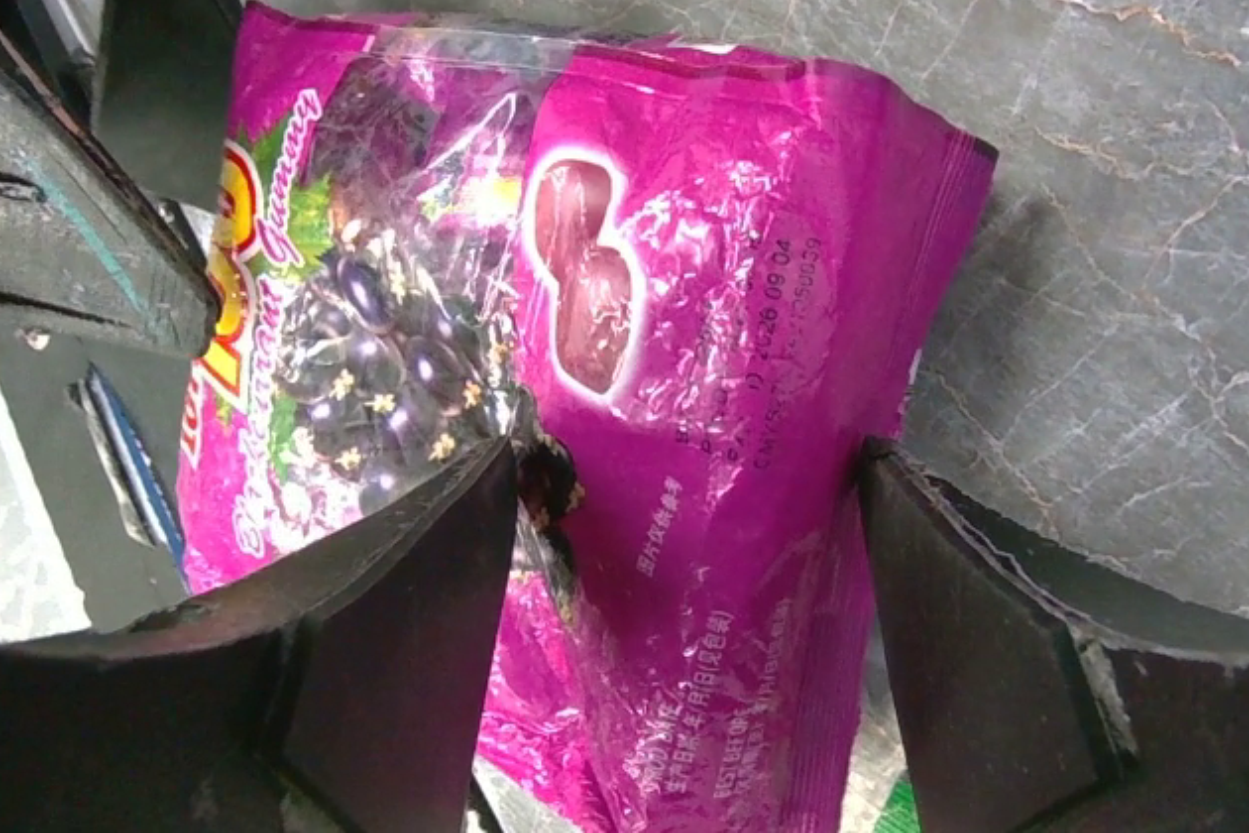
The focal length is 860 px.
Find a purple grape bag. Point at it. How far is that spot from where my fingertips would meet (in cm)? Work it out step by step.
Where the fingertips would meet: at (686, 456), depth ≈ 15.0 cm
Purple grape bag: at (684, 209), depth ≈ 12.2 cm
Ahead = object depth − fingertip depth = 12.2 − 15.0 = -2.8 cm
Right of the fingertips ≈ 0.0 cm
Down from the fingertips ≈ -3.8 cm
Straight-line distance = √(ahead² + right² + down²) = √((-2.8)² + 0.0² + (-3.8)²) = 4.7 cm
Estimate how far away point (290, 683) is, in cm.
6.6
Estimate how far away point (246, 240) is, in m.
0.17
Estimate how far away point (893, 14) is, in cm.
18.3
